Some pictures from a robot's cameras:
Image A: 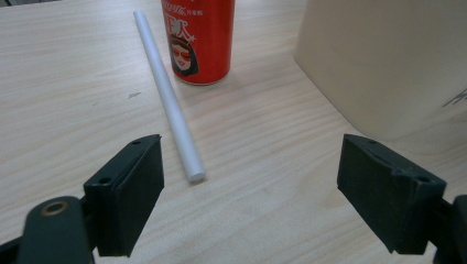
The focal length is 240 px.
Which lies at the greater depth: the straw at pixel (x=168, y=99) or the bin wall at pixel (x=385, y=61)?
The straw
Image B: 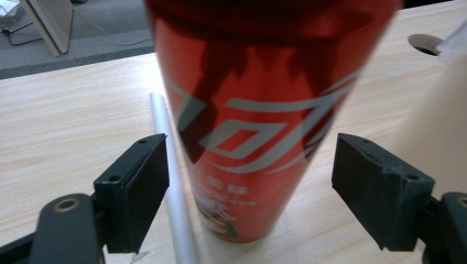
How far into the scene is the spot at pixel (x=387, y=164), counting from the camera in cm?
Approx. 7.4 cm
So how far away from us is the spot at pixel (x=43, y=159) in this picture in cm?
Approx. 18.1 cm
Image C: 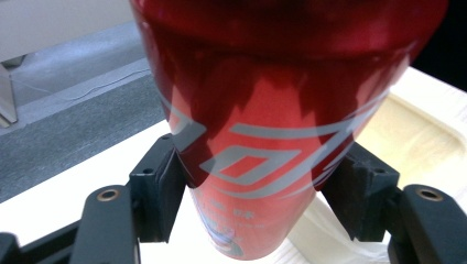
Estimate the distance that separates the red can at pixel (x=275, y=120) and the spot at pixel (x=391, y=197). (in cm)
Approx. 5.1 cm
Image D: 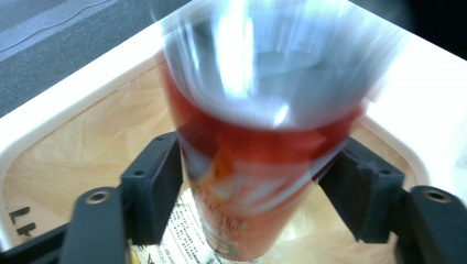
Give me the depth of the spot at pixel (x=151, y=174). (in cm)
Approx. 7.3 cm
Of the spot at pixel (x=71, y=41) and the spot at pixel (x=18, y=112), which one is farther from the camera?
The spot at pixel (x=71, y=41)
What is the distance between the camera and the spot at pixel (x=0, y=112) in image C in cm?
Approx. 126.8 cm
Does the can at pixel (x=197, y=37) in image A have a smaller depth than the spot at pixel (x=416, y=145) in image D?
Yep
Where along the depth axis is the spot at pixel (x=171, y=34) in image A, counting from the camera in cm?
Approx. 18.6 cm
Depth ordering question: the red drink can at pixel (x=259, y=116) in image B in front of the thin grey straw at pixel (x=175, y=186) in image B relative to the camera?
Yep
